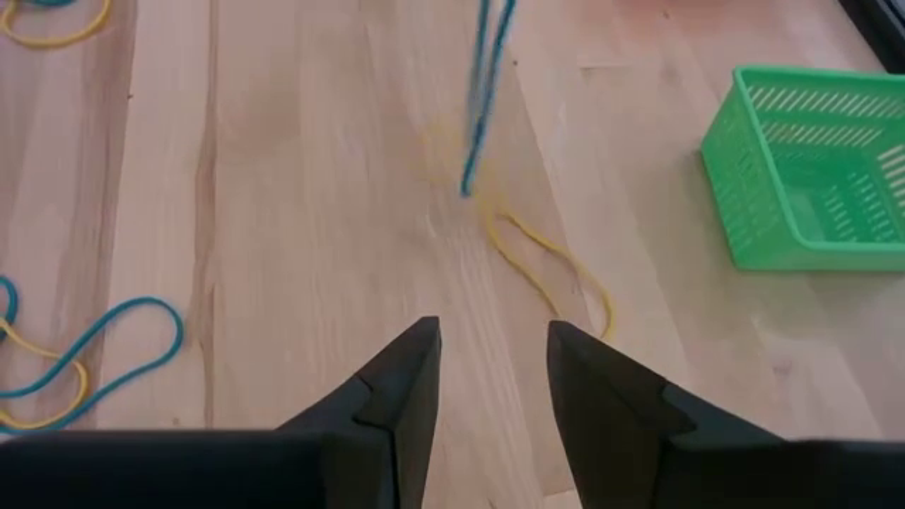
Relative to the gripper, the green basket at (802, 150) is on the right.
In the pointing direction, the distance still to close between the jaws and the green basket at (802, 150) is 0.214 m.
